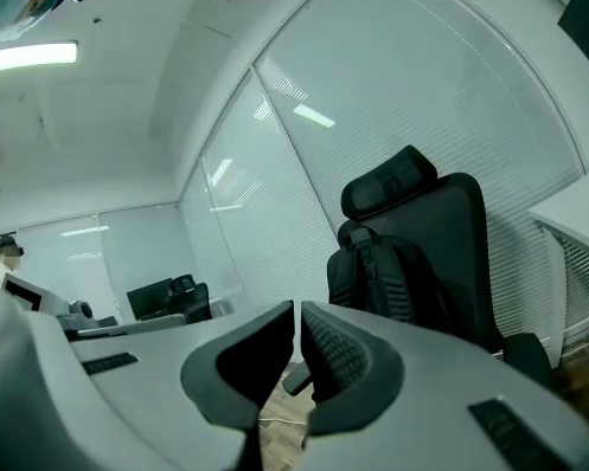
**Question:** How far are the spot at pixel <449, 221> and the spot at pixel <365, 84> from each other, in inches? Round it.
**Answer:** About 29 in.

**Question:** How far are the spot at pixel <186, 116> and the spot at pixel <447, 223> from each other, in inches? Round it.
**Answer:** About 120 in.

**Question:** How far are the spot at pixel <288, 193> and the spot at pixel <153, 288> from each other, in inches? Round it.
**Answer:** About 89 in.

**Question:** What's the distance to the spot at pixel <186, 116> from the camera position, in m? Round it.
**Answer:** 2.00 m or so.

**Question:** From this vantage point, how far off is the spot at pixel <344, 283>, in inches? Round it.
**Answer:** Looks like 20 in.

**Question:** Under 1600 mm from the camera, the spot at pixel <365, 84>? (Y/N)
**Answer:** Y

